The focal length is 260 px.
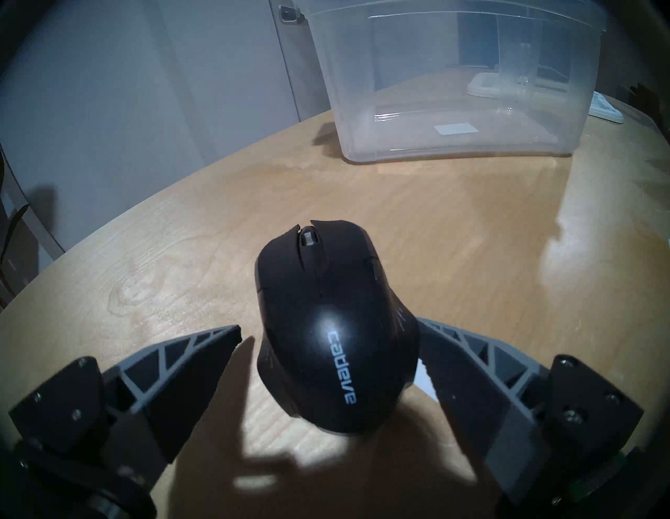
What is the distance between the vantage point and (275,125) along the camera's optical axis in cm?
125.9

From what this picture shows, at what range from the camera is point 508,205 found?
6.79 inches

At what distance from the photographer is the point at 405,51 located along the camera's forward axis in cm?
17.4

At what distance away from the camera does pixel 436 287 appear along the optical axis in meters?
0.14

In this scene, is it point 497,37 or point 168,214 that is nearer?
point 497,37

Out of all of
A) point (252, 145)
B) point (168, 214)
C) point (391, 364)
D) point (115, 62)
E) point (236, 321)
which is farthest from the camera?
point (115, 62)

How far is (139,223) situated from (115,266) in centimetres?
7.2

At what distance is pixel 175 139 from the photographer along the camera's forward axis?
1.09 meters

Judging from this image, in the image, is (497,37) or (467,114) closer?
(497,37)

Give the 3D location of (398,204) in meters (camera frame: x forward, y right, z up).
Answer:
(0.196, 0.053, 0.042)

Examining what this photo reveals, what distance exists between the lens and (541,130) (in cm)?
19.7

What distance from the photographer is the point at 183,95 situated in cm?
98.5

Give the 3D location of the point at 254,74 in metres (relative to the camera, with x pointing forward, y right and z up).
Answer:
(1.071, -0.349, 0.847)

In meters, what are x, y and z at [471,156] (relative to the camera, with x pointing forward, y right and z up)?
(0.233, 0.138, 0.099)

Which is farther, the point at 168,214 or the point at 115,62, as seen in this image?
the point at 115,62

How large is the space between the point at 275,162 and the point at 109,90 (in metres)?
1.13

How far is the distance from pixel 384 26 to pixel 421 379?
0.23 meters

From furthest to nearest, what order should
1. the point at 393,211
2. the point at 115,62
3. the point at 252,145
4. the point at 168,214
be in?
the point at 115,62, the point at 252,145, the point at 168,214, the point at 393,211

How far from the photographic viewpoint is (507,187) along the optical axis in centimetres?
18.8

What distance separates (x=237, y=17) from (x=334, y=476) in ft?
4.70

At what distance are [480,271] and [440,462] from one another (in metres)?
0.10

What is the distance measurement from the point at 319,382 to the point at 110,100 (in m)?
1.36

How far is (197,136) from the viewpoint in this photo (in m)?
1.12
